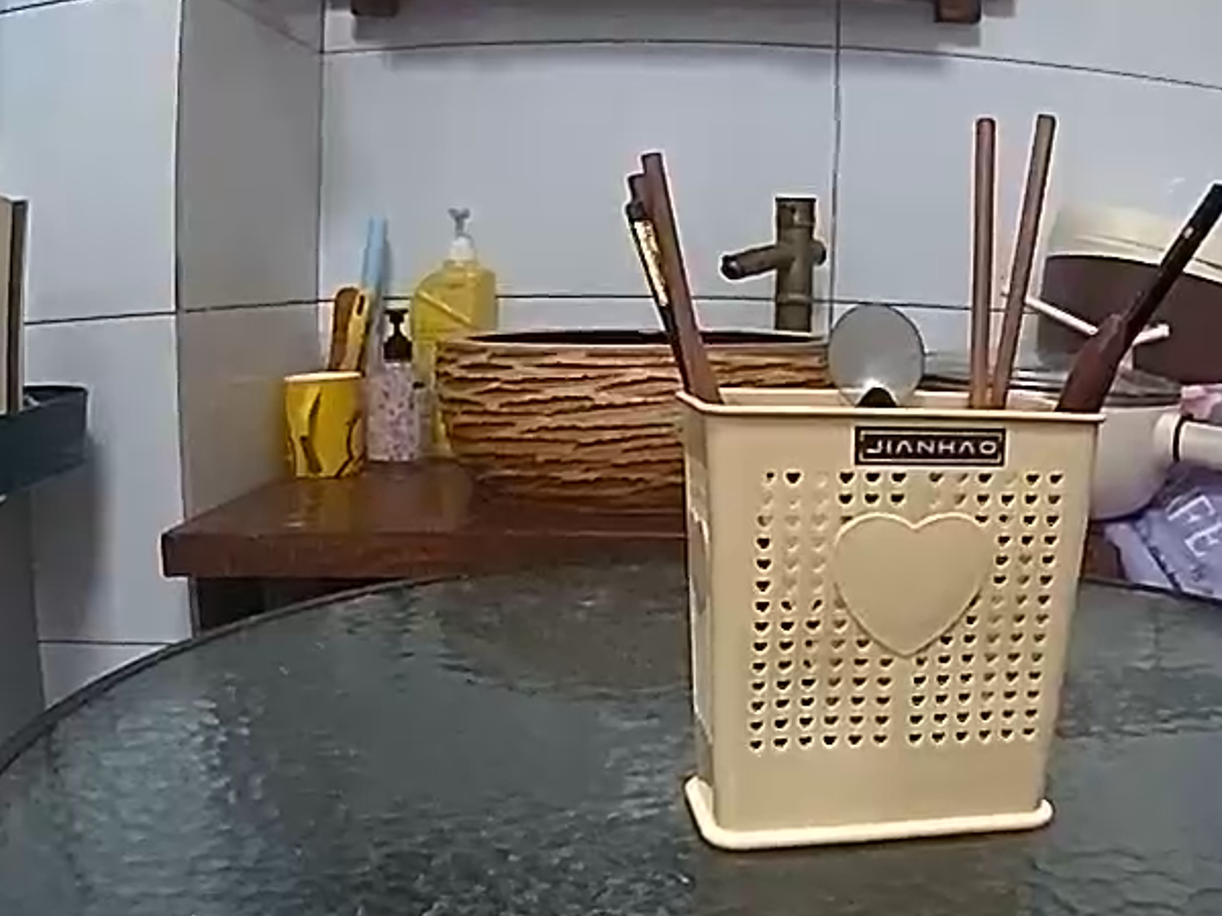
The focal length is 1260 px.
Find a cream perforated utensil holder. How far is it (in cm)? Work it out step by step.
Position in the image: (876, 566)
Opposite edges: (692, 620), (1070, 615)
Span in pixels = sqrt((1070 - 692)^2 + (620 - 615)^2) = 378 px
Physical span ≈ 13.5 cm
Distance from the camera = focal length * physical span / span in pixels = 1260 * 13.5 / 378 = 45.0 cm
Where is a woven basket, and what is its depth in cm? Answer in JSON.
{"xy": [559, 417], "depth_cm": 99.8}
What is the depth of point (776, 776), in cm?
43.5
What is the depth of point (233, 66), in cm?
103.8
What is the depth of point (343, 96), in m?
1.307
